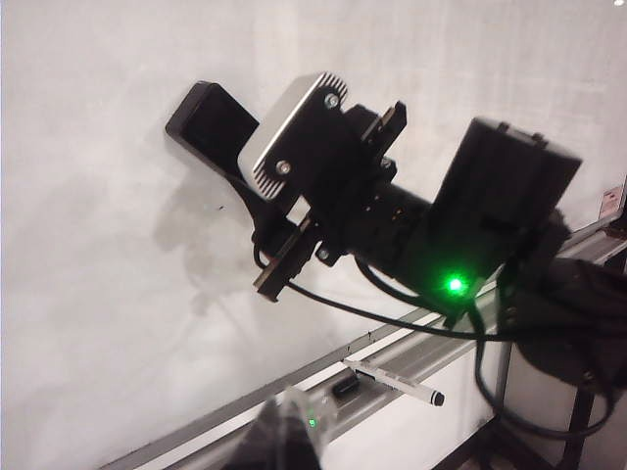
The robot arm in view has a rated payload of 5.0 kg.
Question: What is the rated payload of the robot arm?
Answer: 5.0 kg

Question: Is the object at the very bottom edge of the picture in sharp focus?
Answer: No, the object at the bottom edge looks blurry.

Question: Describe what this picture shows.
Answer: A robot arm with a camera-like device and cables is in front of a whiteboard, with a pen lying on the ledge below.

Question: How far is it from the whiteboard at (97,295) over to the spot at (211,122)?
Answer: ~15.9 cm

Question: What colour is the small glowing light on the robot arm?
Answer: The glowing light is green.

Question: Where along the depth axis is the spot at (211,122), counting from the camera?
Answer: ~33.6 cm

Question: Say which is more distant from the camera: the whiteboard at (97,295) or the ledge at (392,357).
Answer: the ledge

